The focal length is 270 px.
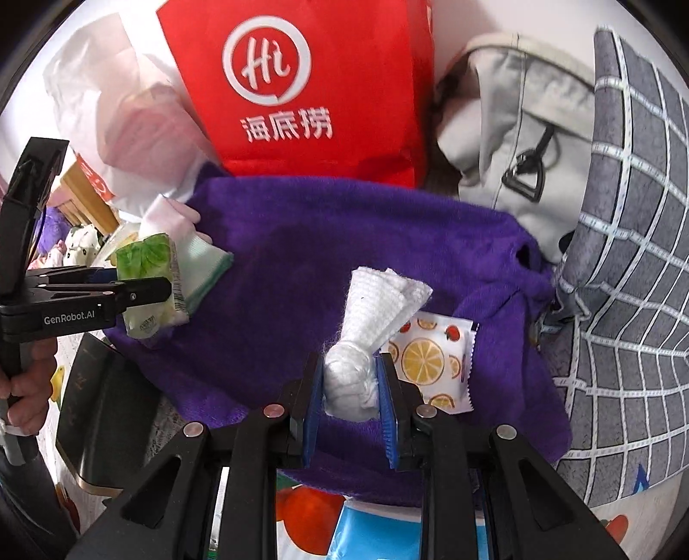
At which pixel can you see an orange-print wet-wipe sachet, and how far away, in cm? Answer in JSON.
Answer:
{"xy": [431, 358], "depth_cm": 15.2}

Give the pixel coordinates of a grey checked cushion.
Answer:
(633, 259)

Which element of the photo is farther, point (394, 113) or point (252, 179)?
point (252, 179)

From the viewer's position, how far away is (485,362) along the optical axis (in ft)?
0.462

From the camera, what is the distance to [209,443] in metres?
0.060

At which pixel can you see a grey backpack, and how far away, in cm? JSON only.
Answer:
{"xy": [517, 142], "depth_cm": 14.3}

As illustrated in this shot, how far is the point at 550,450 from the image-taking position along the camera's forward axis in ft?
0.282

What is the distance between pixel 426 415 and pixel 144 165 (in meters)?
0.351

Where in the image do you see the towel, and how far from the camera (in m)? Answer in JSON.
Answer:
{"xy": [345, 259], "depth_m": 0.210}

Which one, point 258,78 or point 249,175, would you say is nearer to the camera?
point 258,78

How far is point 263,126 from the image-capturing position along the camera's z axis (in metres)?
0.199

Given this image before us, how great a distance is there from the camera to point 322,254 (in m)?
0.216

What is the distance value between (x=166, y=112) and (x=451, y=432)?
38.9 cm

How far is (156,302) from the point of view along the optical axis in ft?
0.516

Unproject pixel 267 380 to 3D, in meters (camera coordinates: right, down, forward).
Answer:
(-0.056, 0.058, 0.165)

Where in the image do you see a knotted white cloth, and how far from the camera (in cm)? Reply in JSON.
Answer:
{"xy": [366, 328], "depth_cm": 12.7}

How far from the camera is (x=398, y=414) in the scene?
73 millimetres

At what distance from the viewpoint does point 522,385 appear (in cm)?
11.8

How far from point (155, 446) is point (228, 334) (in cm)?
12.1

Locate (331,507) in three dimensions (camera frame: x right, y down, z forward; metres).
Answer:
(-0.011, 0.128, 0.121)

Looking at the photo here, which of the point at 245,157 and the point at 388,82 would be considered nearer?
the point at 388,82

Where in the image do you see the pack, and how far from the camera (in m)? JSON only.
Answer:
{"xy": [151, 272], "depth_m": 0.164}

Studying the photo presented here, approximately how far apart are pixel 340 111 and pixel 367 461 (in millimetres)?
240
